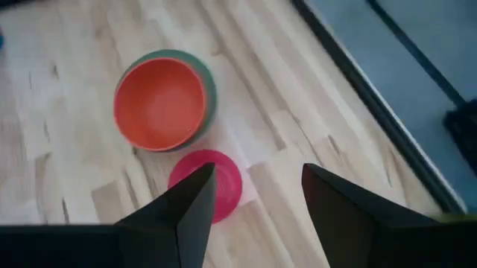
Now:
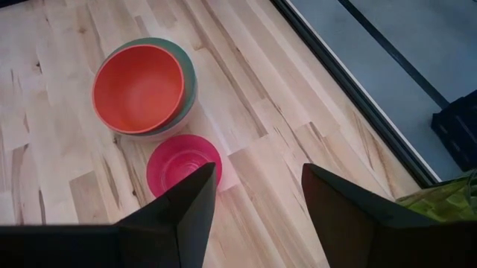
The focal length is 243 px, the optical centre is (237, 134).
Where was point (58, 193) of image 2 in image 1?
[81, 202]
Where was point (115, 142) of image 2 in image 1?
[134, 153]
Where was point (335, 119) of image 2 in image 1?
[354, 133]
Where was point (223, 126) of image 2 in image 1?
[241, 138]
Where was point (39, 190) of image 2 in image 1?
[63, 199]
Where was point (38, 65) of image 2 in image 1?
[55, 69]
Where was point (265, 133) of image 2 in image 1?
[284, 147]
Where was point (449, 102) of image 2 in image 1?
[465, 99]
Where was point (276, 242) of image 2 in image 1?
[292, 257]
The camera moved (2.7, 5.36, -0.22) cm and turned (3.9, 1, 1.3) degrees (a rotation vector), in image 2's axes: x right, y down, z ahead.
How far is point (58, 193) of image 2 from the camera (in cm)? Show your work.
Match in image 1: (81, 202)
Lens distortion: small
Without the rotation = (81, 202) rotated by (-3.9, -1, -1.3) degrees = (73, 225)
Disparity in y = 225 - 193 = 32 px
Pixels from centre = 225 - 134 = 91 px
Depth = (focal length × move down - pixels from centre × move ahead) / disparity = (243 × 5.36 - 91 × (-0.22)) / 32 = (1302.48 - (-20.02)) / 32 = 1322.5 / 32 = 41.3 cm
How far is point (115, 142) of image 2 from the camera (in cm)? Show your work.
Match in image 1: (134, 153)
Lens distortion: small
Without the rotation = (134, 153) rotated by (-3.9, -1, -1.3) degrees = (129, 172)
Disparity in y = 172 - 142 = 30 px
Pixels from centre = 172 - 134 = 38 px
Depth = (focal length × move down - pixels from centre × move ahead) / disparity = (243 × 5.36 - 38 × (-0.22)) / 30 = (1302.48 - (-8.36)) / 30 = 1310.84 / 30 = 43.7 cm
